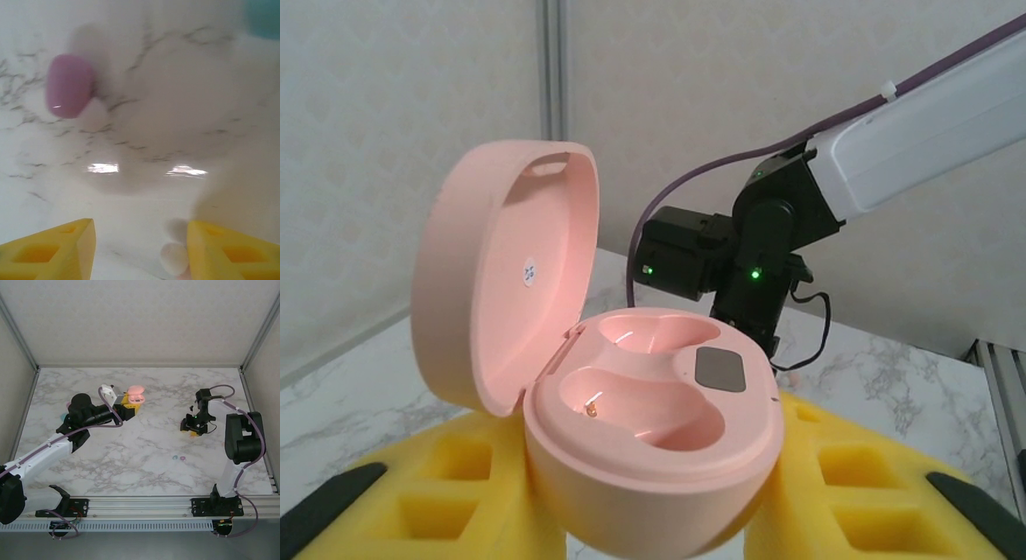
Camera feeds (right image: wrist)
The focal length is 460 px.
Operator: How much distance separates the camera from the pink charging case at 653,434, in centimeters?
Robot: Around 7.6 centimeters.
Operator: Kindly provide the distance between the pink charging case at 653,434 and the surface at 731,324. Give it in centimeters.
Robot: Looks like 30.0 centimeters.
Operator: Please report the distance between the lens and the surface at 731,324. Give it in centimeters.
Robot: About 36.9 centimeters from the camera.
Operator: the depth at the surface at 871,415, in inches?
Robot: About 20.0 inches.
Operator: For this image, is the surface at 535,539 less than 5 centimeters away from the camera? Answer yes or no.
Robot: no
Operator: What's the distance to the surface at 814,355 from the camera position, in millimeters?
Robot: Roughly 586 millimeters.
